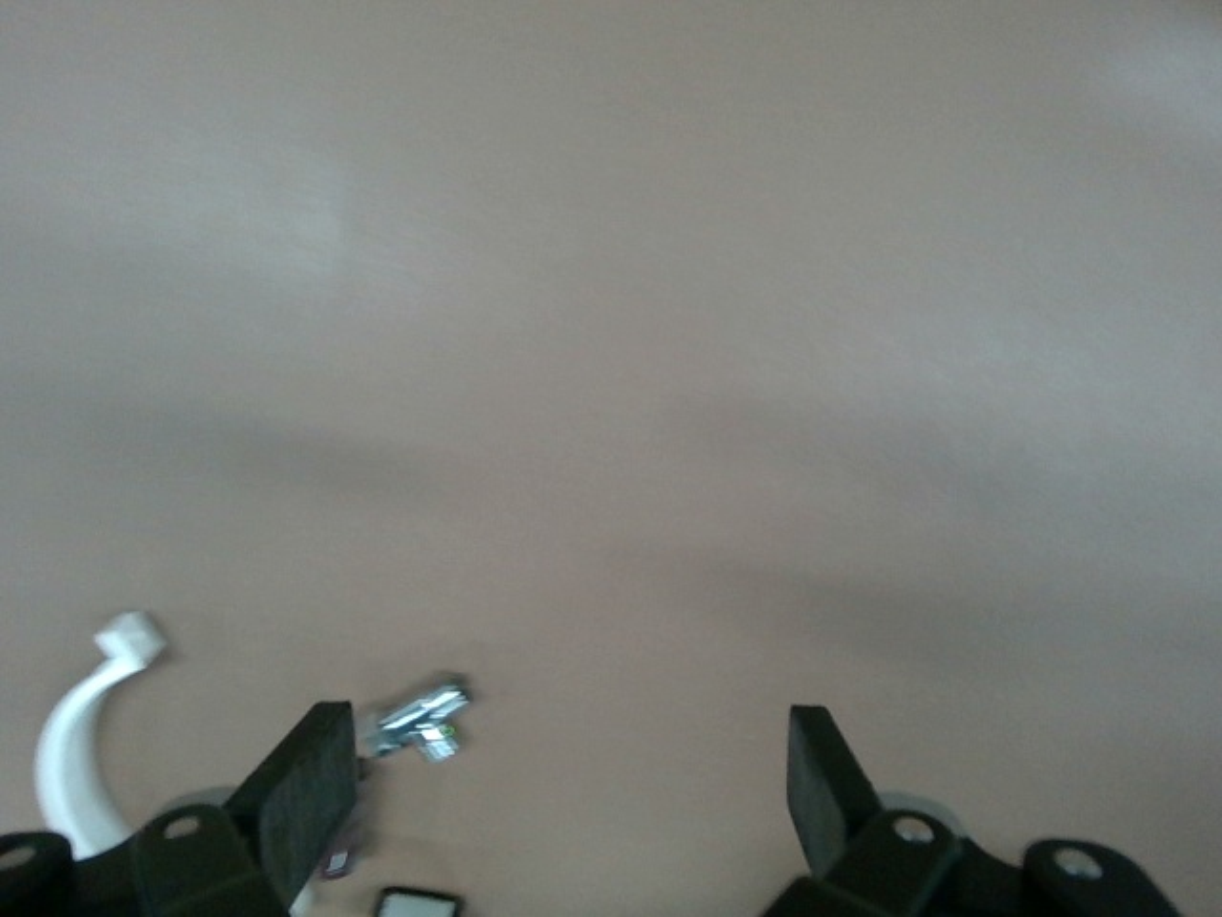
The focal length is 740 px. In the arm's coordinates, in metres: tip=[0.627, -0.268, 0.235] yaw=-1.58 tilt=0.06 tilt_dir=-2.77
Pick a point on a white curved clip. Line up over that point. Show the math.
White curved clip: at (79, 807)
Spot straight below the gripper: (587, 516)
Offset right in the image ~ -0.292 m
Offset up in the image ~ -0.160 m
Image right, in the arm's axes = (cos(yaw), sin(yaw)) = (cos(-1.58), sin(-1.58)) = (-0.009, -1.000)
Image up, in the arm's axes = (-sin(yaw), cos(yaw)) = (1.000, -0.009)
Move = offset right * image right + offset up * image up = -0.292 * (-0.009, -1.000) + (-0.160) * (1.000, -0.009) = (-0.157, 0.293) m
Target = tip + move = (0.627, -0.268) + (-0.157, 0.293) = (0.470, 0.025) m
Distance to move = sqrt((-0.157)**2 + 0.293**2) = 0.332 m
Lined up already (within 0.02 m)? 0.332 >= 0.02, so no
